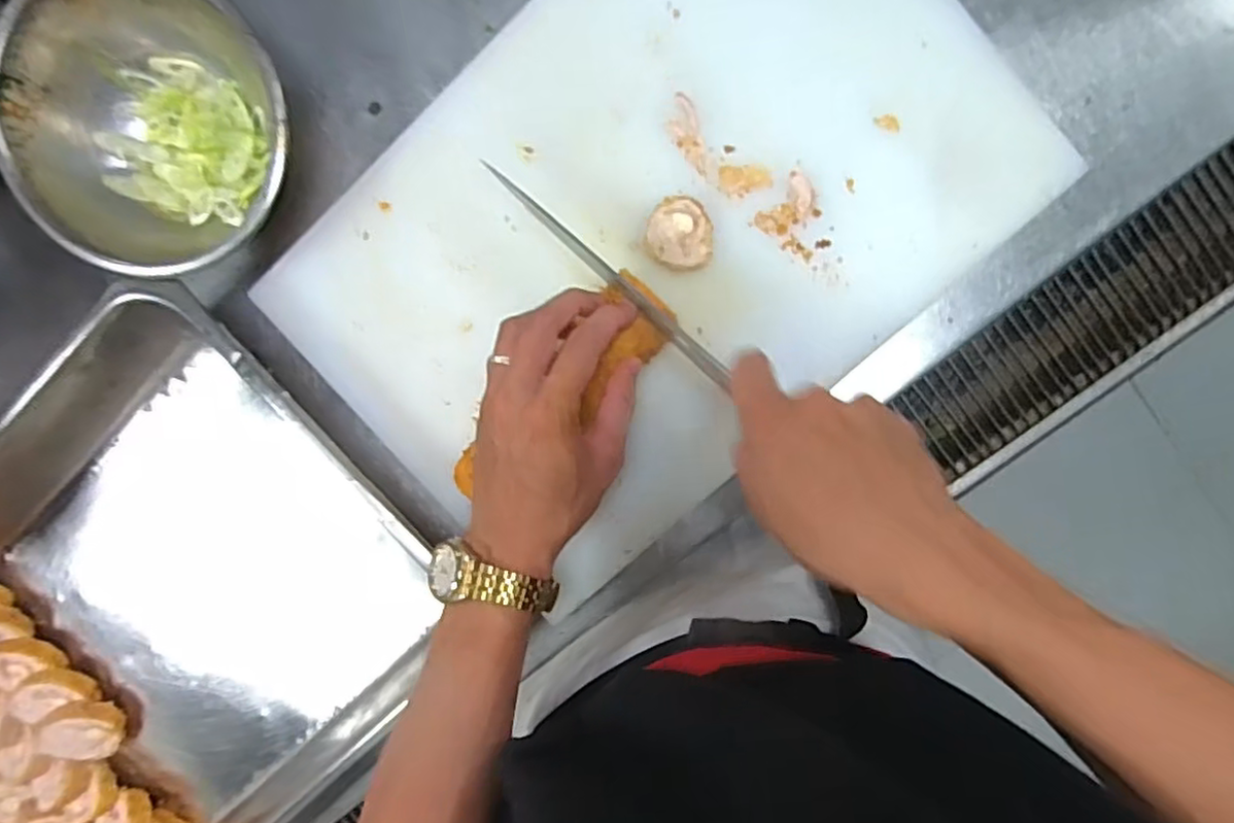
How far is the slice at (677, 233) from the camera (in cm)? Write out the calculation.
Opposite edges: (677, 195), (677, 272)
True span: about 4.9 cm
Span in pixels = 272 - 195 = 77 px
Focal length: about 690 px
Depth = focal length * true span / span in pixels = 690 * 4.9 / 77 = 43.9 cm
